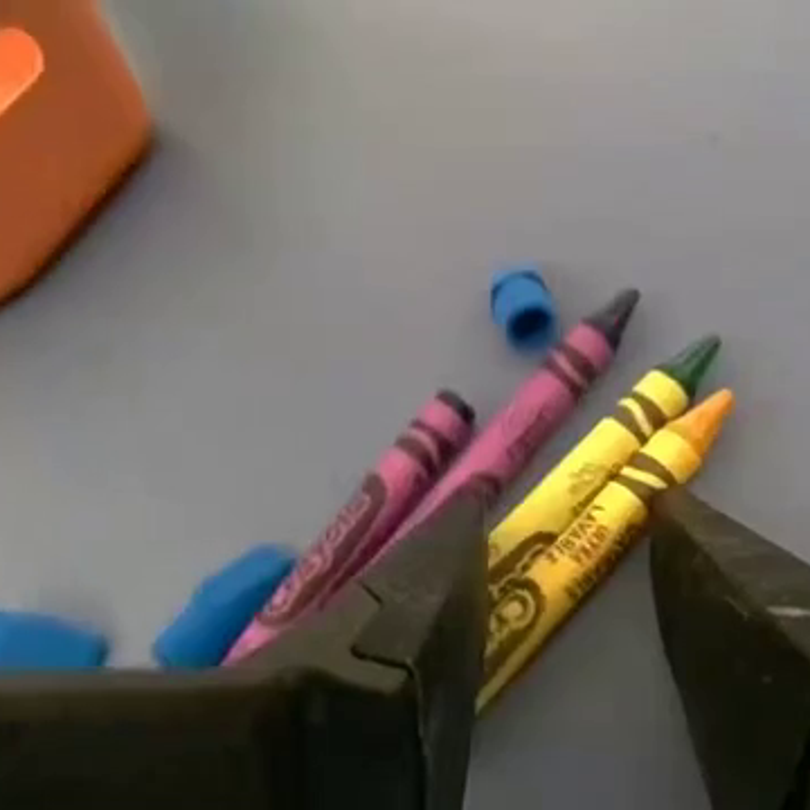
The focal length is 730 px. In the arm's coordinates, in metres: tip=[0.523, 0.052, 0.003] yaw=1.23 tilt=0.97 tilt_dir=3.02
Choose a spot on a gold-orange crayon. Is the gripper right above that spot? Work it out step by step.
Gold-orange crayon: pixel (628, 505)
Going straight down, the gripper lands at: (580, 527)
Error right in the picture: about 0.008 m
Error up in the picture: about 0.003 m
Picture right, in the arm's axes = (cos(yaw), sin(yaw)) = (cos(1.23), sin(1.23)) = (0.334, 0.942)
Picture up, in the arm's axes = (-sin(yaw), cos(yaw)) = (-0.942, 0.334)
Move = error right * picture right + error up * picture up = 0.008 * (0.334, 0.942) + 0.003 * (-0.942, 0.334) = (0.000, 0.009) m
Goal = tip + move = (0.523, 0.052) + (0.000, 0.009) = (0.523, 0.061) m
Length of the move = sqrt(0.000^2 + 0.009^2) = 0.009 m
Lined up (within 0.02 m)? 0.009 < 0.02, so yes
